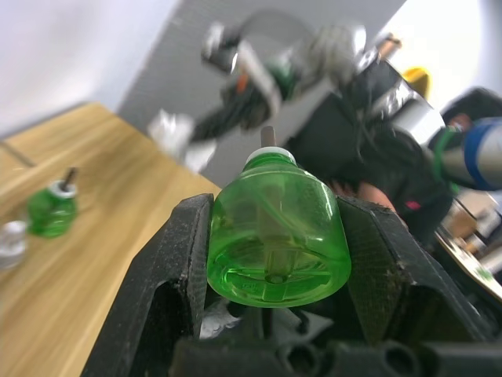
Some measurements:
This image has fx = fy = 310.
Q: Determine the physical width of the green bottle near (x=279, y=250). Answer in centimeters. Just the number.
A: 3.9
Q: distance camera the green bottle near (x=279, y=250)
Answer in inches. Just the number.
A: 3.3
